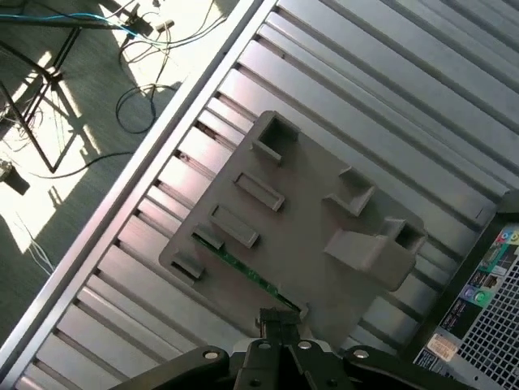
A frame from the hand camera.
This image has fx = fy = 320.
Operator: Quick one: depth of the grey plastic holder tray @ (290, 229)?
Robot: 348mm
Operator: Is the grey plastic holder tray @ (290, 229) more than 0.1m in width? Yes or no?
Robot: yes
